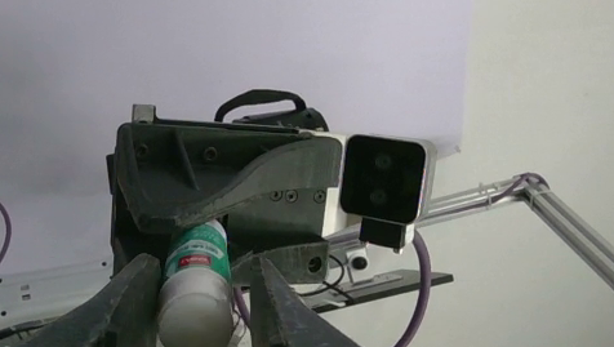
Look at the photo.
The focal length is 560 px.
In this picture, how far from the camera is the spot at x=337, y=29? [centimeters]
Roughly 83.3 cm.
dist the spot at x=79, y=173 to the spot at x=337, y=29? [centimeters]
It comes to 44.0 cm.
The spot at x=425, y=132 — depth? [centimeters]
Roughly 100.3 cm.
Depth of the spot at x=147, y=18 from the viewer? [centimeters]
72.7 cm from the camera.
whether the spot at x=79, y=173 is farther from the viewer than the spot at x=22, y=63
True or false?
true
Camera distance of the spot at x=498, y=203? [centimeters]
Depth: 96.2 cm.
